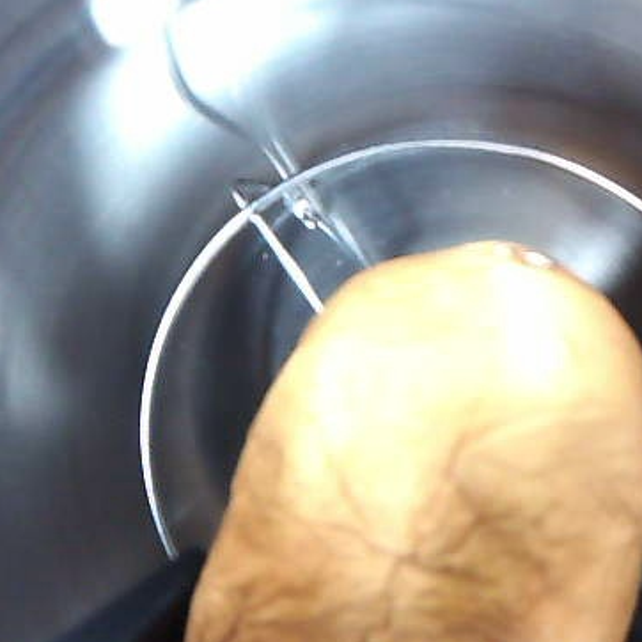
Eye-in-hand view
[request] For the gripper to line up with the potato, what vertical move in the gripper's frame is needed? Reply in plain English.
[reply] Target offset 29mm up.
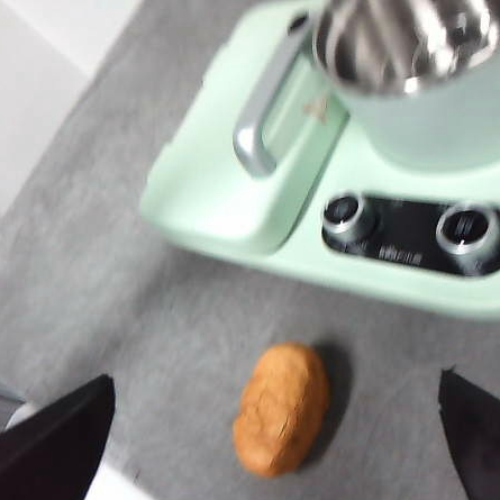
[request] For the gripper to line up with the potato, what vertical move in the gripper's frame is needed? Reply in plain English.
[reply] Target offset 138mm down.
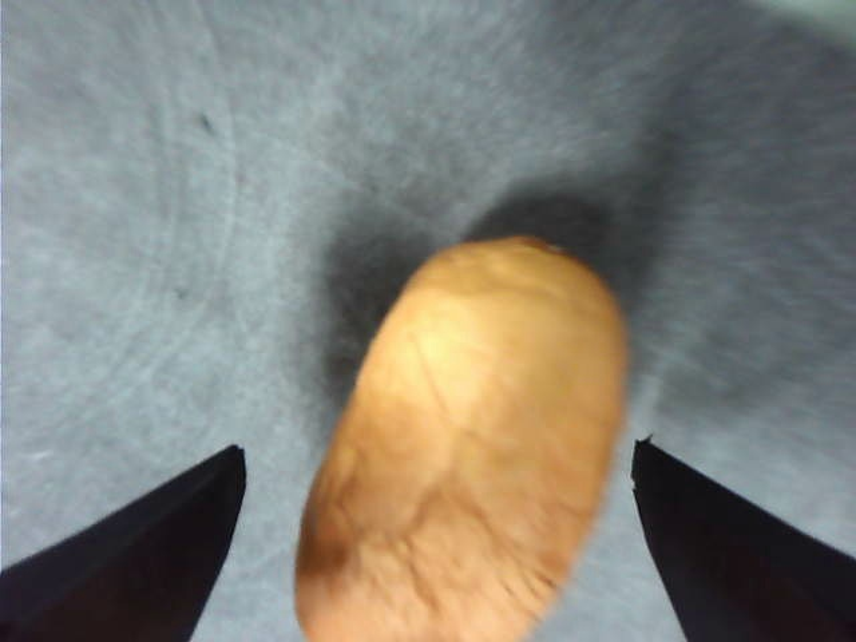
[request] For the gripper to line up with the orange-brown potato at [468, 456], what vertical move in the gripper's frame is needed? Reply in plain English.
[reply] Target offset 16mm up.
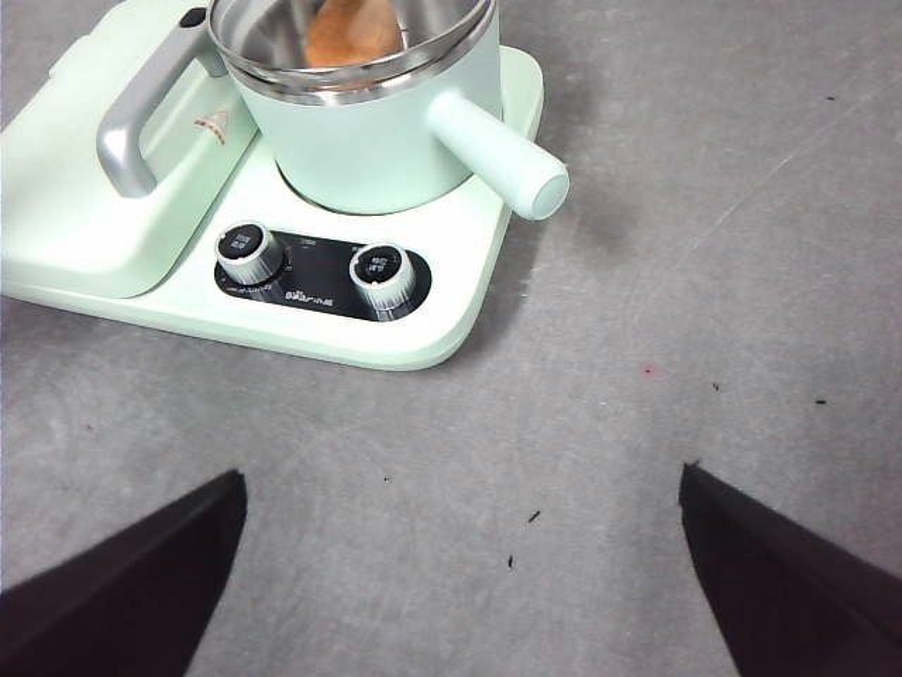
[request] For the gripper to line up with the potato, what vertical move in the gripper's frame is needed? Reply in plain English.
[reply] Target offset 101mm up.
